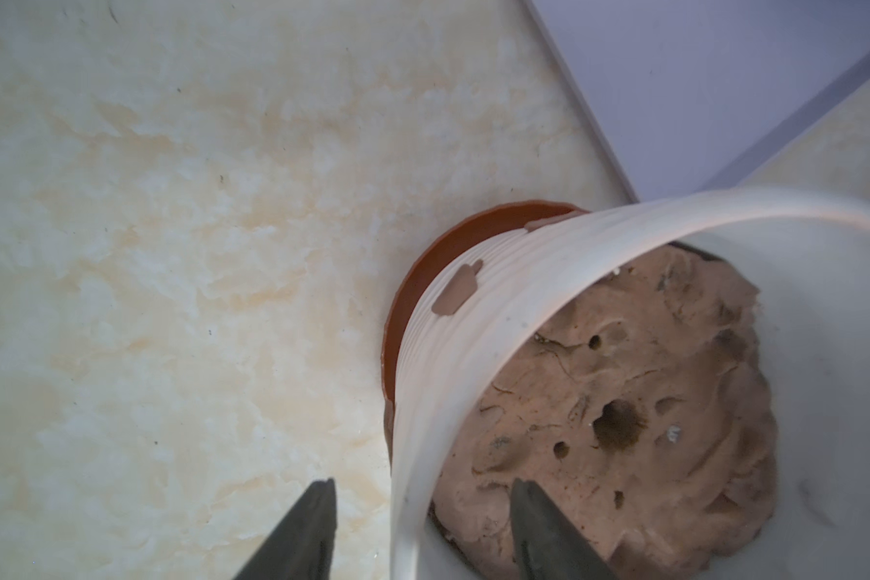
Is the brown saucer at [403, 298] beyond where the jaws end up after a 110 mm advance along their pointing direction? Return JSON. Answer: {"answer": true}
Are the gripper and the brown saucer at [403, 298] aligned to within 30 mm? Return JSON. Answer: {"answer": true}
